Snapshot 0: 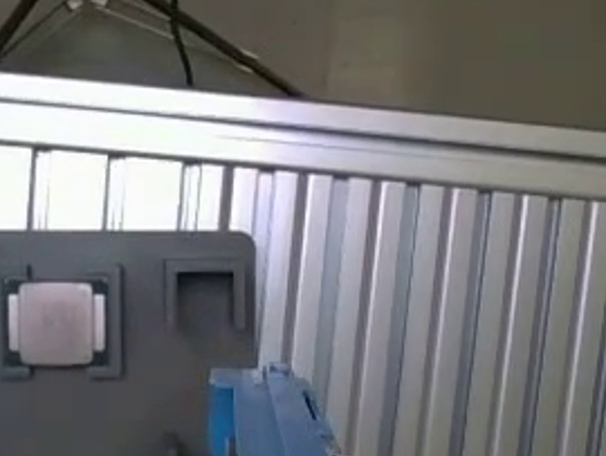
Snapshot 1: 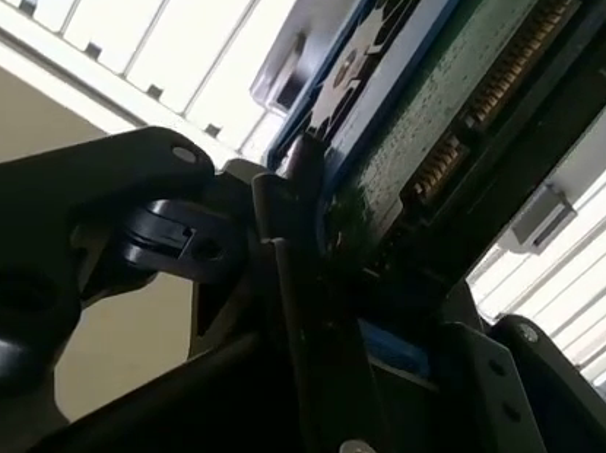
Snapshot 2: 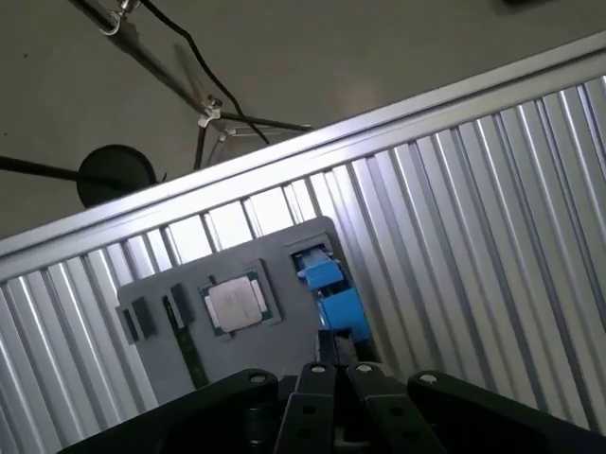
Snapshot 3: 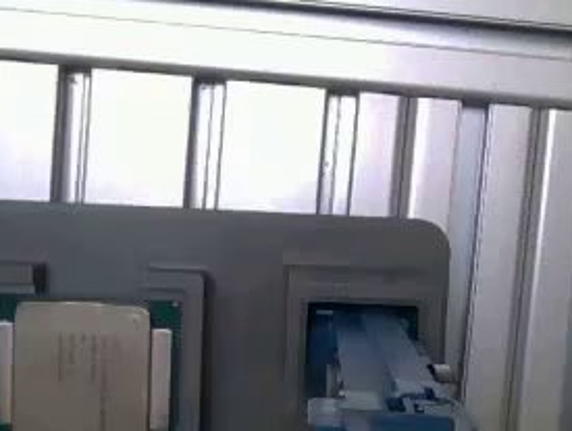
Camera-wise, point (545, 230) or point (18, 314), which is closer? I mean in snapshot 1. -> Point (18, 314) is nearer the lens.
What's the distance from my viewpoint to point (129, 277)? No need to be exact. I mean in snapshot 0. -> Around 458 mm.
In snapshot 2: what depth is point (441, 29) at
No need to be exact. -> It's 1142 mm away.
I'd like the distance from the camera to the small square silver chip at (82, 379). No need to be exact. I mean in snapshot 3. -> It's about 226 mm away.
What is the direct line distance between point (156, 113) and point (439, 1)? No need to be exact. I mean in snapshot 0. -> About 965 mm, straight-line.
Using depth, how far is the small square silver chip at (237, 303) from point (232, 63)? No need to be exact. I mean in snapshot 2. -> ~1028 mm
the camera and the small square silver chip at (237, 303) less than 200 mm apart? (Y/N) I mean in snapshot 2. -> N
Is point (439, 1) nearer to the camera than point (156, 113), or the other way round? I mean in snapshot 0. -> Point (156, 113) is nearer.
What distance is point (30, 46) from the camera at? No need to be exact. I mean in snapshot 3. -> I'd say 248 mm.
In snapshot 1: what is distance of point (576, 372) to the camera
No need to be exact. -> Depth: 111 mm.
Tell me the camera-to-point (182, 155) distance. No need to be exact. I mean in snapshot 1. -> Roughly 111 mm.
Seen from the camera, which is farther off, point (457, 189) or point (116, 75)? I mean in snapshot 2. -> Point (116, 75), I'd say.
